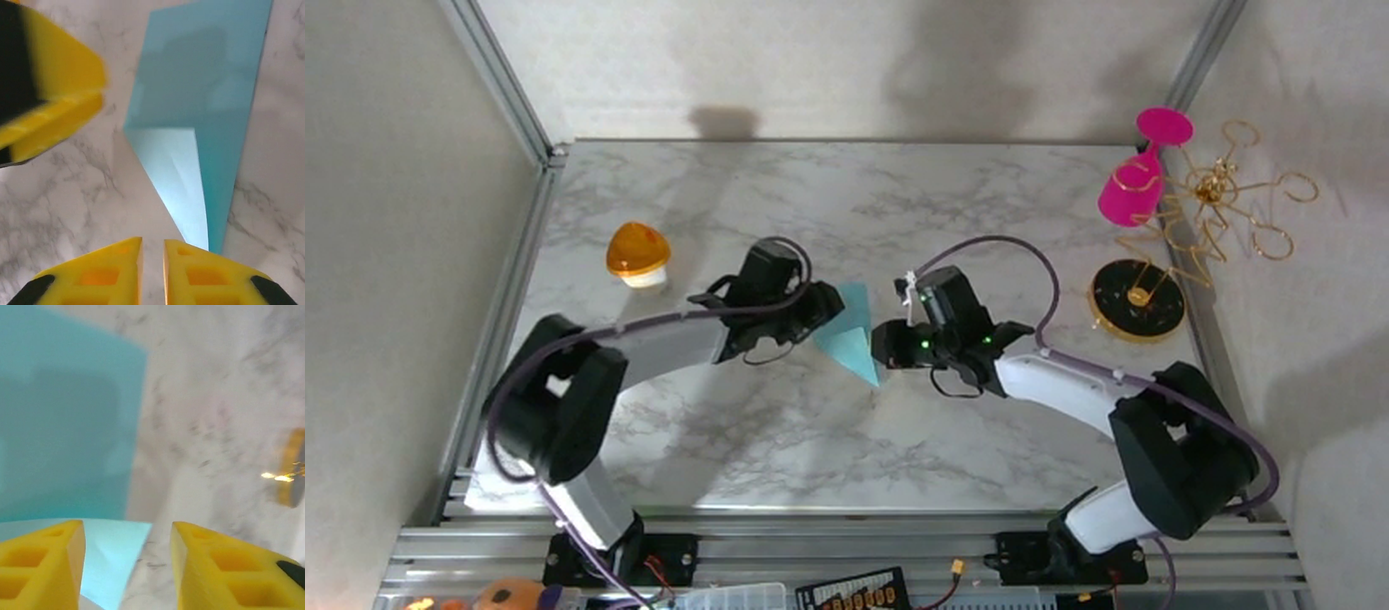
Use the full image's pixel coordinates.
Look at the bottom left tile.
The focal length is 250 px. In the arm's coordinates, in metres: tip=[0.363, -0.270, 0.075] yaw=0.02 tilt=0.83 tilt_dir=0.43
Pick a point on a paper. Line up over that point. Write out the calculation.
Paper: at (56, 425)
Going straight down, the gripper lands at: (49, 491)
Offset right in the picture ≈ 0.007 m
Offset up in the picture ≈ 0.037 m
Picture right, in the arm's axes = (cos(yaw), sin(yaw)) = (cos(0.02), sin(0.02)) = (1.000, 0.020)
Picture up, in the arm's axes = (-sin(yaw), cos(yaw)) = (-0.020, 1.000)
Move = offset right × picture right + offset up × picture up = 0.007 × (1.000, 0.020) + 0.037 × (-0.020, 1.000) = (0.006, 0.037) m
Target = tip + move = (0.363, -0.270) + (0.006, 0.037) = (0.369, -0.233) m
Distance to move = √(0.006² + 0.037²) = 0.037 m
Lined up already (within 0.02 m)? 0.037 ≥ 0.02, so no
